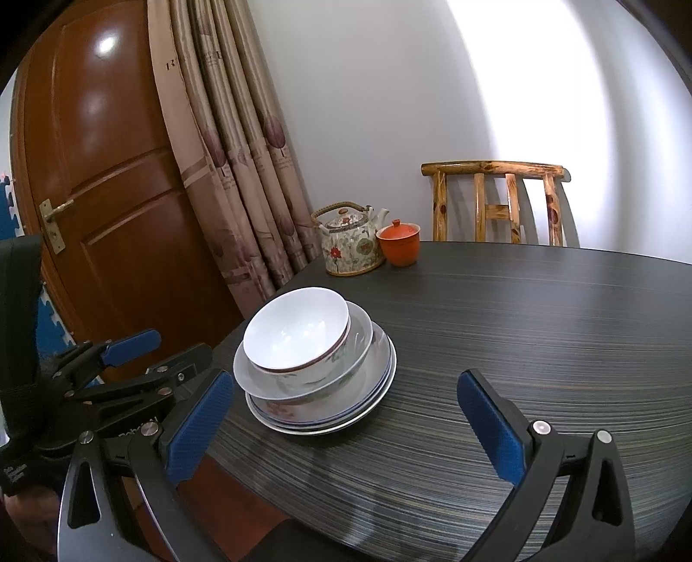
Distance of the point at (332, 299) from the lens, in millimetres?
280

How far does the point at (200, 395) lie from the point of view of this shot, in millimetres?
83

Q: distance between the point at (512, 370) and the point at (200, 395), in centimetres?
30.4

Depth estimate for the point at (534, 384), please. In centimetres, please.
22.6

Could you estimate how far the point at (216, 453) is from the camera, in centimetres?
24.7

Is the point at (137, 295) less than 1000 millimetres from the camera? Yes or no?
Yes.

